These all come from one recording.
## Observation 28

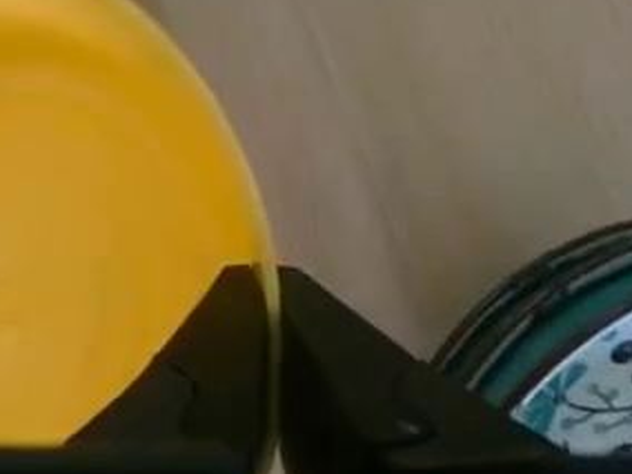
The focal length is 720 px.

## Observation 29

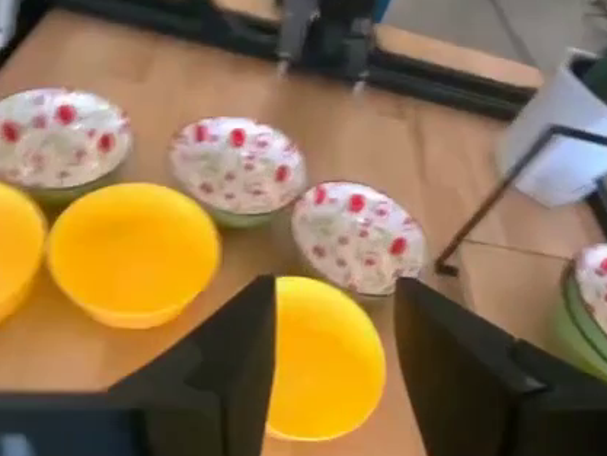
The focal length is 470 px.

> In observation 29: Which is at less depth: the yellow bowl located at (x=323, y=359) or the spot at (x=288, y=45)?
The yellow bowl located at (x=323, y=359), by the look of it.
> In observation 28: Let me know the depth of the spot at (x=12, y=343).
It's 5.6 inches away.
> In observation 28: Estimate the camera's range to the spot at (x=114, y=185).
Roughly 5.5 inches from the viewpoint.
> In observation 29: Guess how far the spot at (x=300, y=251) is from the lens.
Approximately 17.5 inches.
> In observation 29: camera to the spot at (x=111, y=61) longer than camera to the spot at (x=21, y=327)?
yes
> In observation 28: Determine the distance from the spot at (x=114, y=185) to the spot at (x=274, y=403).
My estimate is 2.6 inches.
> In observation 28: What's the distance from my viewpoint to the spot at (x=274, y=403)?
Its depth is about 3.7 inches.
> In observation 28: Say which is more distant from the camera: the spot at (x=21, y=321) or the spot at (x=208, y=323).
It would be the spot at (x=21, y=321).
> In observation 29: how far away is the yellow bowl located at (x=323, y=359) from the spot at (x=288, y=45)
16.9 inches
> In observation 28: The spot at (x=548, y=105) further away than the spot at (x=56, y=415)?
yes
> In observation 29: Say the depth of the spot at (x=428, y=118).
Roughly 28.4 inches from the viewpoint.
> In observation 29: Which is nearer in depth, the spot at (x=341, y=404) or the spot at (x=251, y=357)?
The closer one is the spot at (x=251, y=357).
